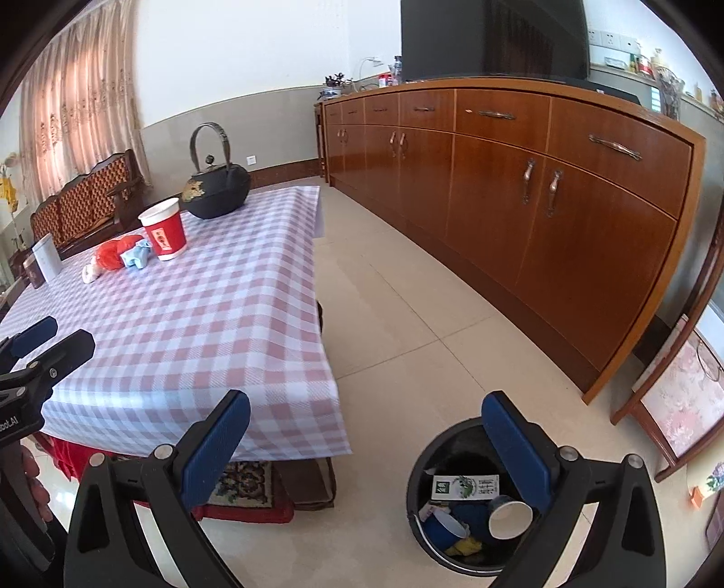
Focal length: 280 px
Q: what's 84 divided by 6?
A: 84 divided by 6 is 14.
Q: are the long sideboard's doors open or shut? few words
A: all shut
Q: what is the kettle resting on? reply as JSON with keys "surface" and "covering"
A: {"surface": "table", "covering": "checkered tablecloth"}
Q: I'm trying to figure out if the spot at <469, 181> or the spot at <280, 251> is closer to the camera. Which?
A: The spot at <280, 251> is nearer the lens.
Q: Out of the spot at <326, 345> and the white paper cup seen at <510, 518>, which is closer in?
A: The nearer one is the white paper cup seen at <510, 518>.
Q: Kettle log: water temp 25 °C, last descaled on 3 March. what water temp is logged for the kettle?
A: 25 °C
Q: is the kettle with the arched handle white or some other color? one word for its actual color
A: Black
Q: Camera-to-black trash bin seen at <419, 480> range, in centimetres?
A: Roughly 30.3 centimetres from the viewpoint.
